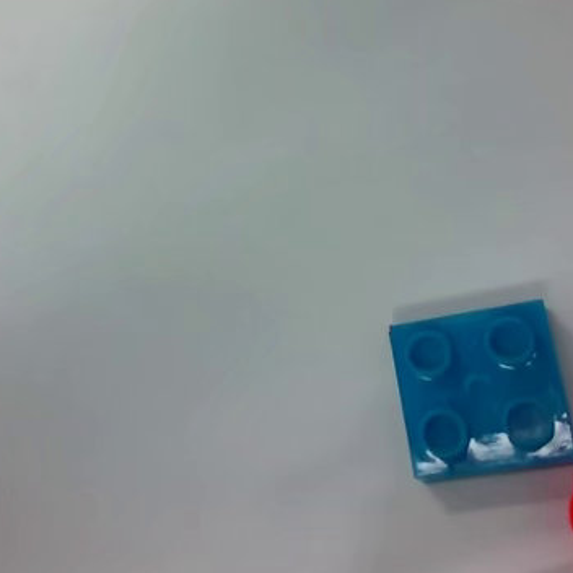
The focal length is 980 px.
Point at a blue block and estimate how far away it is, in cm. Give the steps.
Pixel: (481, 383)
Edge pixels: (468, 310), (498, 473)
Apparent span = √((498 - 468)² + (473 - 310)²) = 166 px
True span ≈ 3.2 cm
Distance = focal length · true span / apparent span = 980 · 3.2 / 166 = 18.9 cm
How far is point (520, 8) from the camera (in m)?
0.220
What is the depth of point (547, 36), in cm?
21.6
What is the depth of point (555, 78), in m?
0.213
